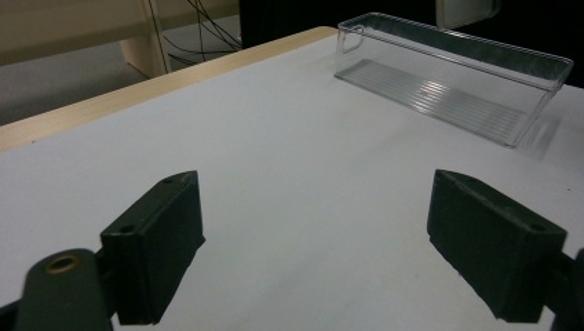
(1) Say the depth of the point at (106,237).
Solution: 64 mm
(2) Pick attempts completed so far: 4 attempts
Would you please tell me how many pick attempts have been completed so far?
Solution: So far, 4 pick attempts have been completed.
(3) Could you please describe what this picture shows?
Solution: A dark two-fingered gripper is held open over a white tabletop with a wooden edge, with a clear plastic bin sitting towards the back right and some cables visible in the background.
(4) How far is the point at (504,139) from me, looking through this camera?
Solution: 335 mm
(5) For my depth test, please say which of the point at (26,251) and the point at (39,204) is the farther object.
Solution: the point at (39,204)
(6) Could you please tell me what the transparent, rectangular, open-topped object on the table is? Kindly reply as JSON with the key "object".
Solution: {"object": "clear plastic bin"}
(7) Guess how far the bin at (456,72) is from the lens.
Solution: 362 mm
